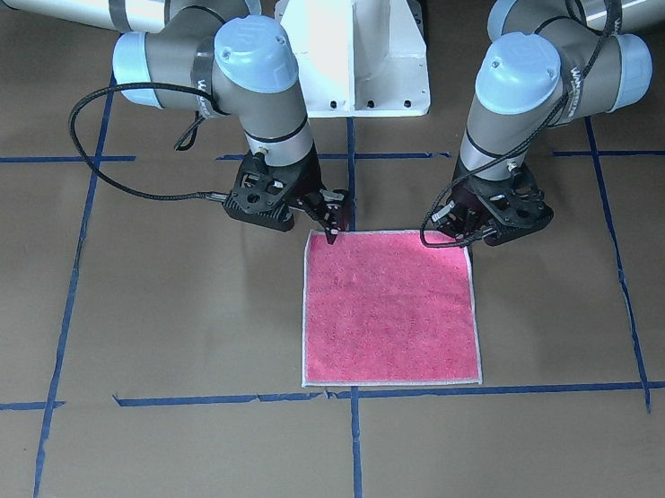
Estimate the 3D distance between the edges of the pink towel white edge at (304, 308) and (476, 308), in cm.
24.6
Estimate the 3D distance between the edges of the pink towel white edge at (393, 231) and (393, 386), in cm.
24.0
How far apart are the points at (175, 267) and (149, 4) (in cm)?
34.4
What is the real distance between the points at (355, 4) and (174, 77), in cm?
38.4
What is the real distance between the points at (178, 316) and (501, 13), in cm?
58.2
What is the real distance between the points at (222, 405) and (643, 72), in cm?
64.0
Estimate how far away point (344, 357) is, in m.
0.857
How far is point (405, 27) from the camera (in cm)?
102.5
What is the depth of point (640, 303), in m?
0.912
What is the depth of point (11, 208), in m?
0.927
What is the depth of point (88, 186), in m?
0.956
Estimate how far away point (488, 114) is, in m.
0.638
